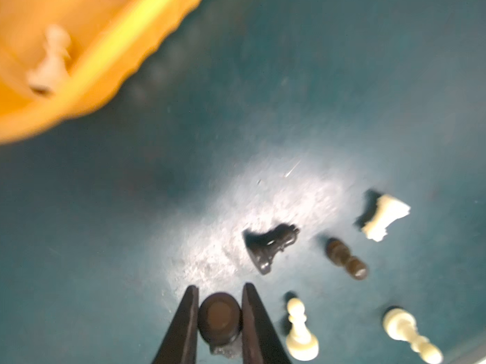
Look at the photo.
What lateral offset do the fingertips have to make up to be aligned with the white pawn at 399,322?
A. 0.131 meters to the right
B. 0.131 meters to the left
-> A
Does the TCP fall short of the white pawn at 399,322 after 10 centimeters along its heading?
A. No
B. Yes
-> A
